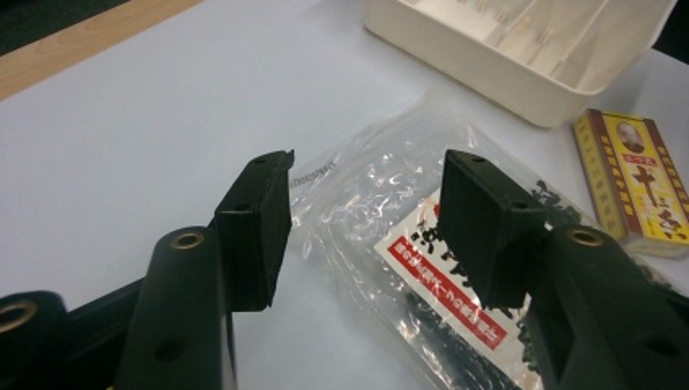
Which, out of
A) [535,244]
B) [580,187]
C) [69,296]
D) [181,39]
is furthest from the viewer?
[181,39]

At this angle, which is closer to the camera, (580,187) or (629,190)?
(629,190)

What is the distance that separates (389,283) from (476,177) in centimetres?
14.4

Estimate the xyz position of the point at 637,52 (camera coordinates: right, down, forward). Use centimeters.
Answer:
(20.9, -10.2, 25.0)

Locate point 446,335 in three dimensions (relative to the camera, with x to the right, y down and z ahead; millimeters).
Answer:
(60, 83, 208)

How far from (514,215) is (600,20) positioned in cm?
36.6

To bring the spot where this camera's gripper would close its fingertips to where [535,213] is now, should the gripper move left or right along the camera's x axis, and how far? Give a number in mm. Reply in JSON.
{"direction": "right", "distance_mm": 37}

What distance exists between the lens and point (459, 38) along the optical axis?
29.1 cm

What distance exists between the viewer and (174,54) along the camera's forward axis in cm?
30.5

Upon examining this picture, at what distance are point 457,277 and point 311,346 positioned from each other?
99 mm

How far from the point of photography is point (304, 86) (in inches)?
11.97

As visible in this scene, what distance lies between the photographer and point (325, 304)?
0.210 meters

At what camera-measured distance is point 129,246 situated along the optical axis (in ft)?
0.702

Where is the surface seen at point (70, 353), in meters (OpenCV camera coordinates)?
(-0.048, 0.028, 0.061)

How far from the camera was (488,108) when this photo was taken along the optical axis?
319 mm

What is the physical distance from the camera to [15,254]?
0.666 ft

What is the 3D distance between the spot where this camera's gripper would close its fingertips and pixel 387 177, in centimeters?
16.0

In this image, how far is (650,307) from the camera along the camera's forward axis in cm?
5.6

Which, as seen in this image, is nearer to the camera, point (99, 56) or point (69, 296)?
point (69, 296)

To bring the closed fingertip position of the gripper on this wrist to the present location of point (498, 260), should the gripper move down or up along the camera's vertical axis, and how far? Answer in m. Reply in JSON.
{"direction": "down", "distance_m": 0.020}

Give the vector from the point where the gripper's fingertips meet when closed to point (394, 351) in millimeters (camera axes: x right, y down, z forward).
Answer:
(23, 94, 93)

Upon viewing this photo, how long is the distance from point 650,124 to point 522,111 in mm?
109

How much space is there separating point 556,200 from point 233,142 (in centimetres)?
25.0

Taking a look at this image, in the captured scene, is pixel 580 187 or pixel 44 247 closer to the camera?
pixel 44 247

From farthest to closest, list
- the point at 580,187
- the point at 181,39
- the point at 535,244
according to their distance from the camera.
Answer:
1. the point at 181,39
2. the point at 580,187
3. the point at 535,244

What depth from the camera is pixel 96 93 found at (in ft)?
0.894

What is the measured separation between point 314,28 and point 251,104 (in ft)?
0.395
